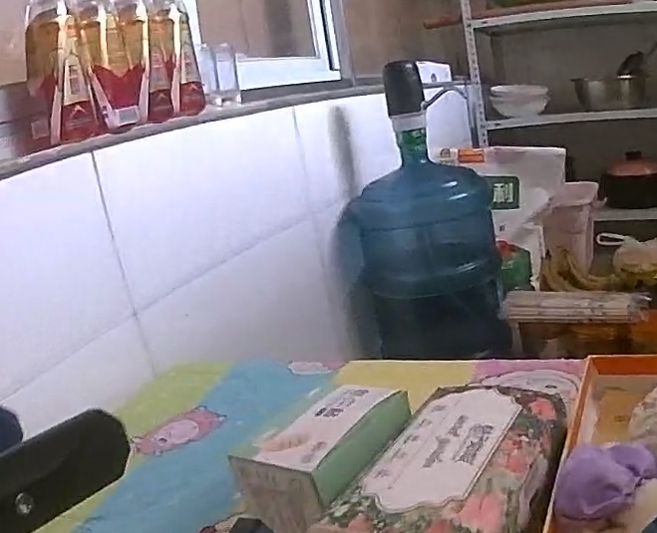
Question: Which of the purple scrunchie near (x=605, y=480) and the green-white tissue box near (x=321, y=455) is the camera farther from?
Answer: the green-white tissue box

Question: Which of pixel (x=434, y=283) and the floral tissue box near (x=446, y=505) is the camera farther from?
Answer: pixel (x=434, y=283)

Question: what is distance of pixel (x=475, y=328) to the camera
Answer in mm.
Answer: 1115mm

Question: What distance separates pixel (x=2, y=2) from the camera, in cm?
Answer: 60.9cm

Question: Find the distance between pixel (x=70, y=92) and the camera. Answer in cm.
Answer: 59.6cm

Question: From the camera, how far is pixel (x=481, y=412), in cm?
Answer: 31.4cm

